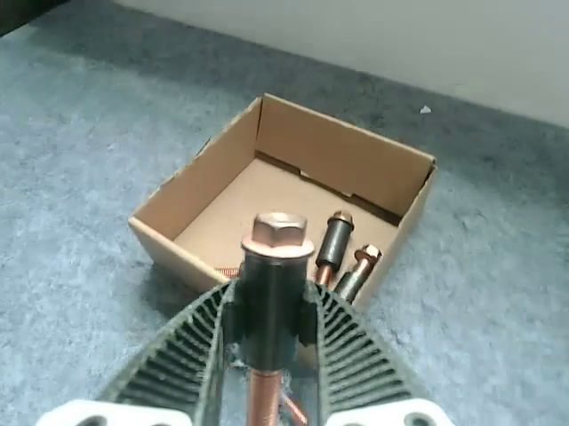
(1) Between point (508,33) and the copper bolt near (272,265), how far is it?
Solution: Roughly 334 mm
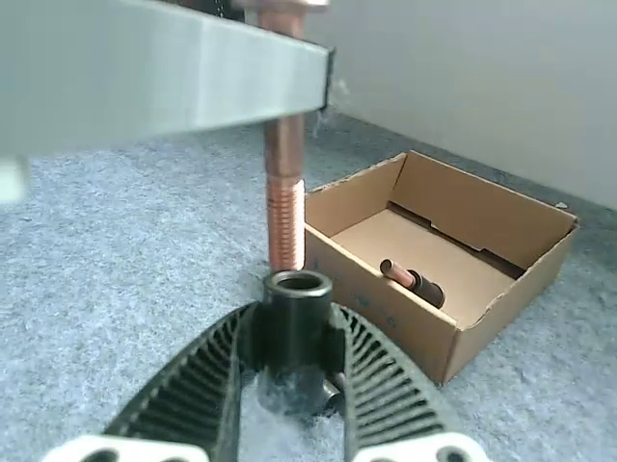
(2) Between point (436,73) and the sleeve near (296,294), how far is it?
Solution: Roughly 458 mm
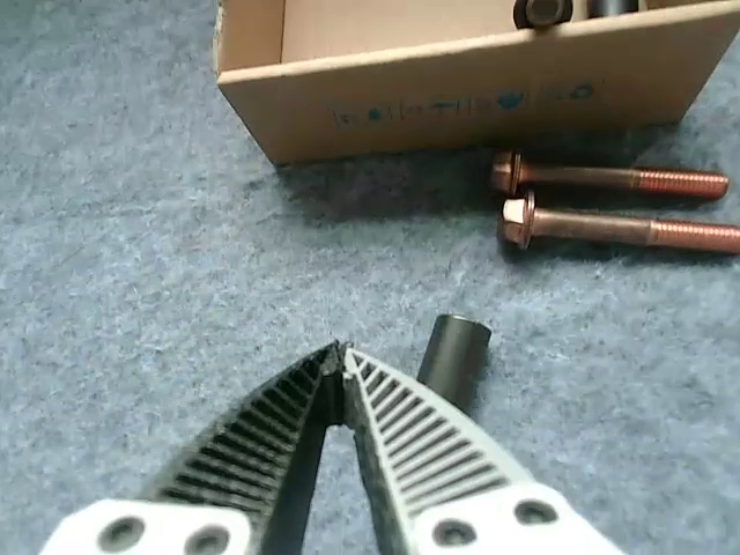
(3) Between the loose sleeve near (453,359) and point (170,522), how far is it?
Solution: Roughly 97 mm
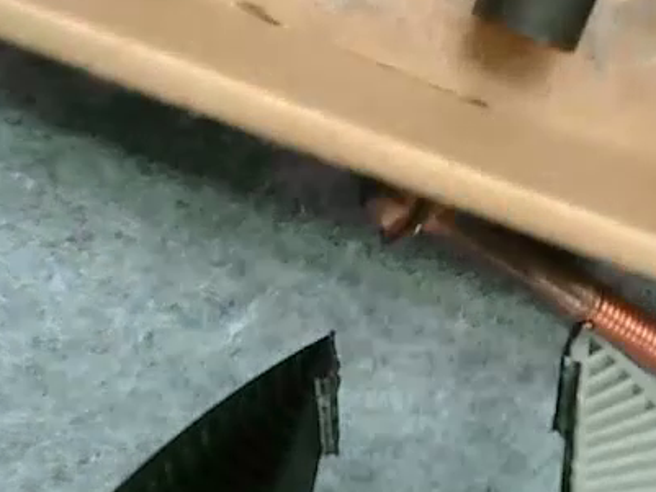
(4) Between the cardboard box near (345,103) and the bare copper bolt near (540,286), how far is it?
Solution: Roughly 62 mm
